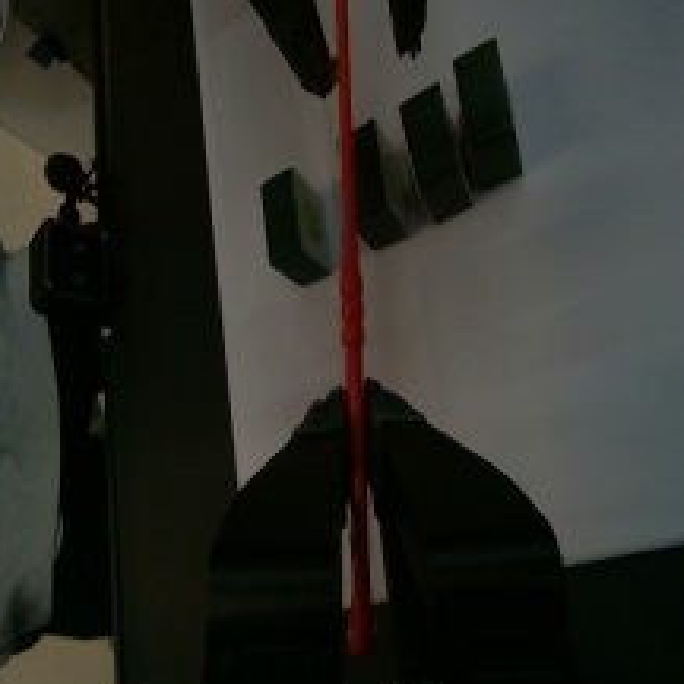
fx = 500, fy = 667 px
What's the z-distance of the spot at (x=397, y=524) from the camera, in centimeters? About 9.2 cm.
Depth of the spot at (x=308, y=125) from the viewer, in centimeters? About 30.7 cm.
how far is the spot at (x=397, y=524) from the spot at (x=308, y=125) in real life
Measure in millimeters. About 251 mm.
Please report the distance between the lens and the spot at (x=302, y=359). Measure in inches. About 11.1 in.
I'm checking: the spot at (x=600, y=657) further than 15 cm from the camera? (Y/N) Y.
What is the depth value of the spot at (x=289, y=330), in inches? About 11.3 in.
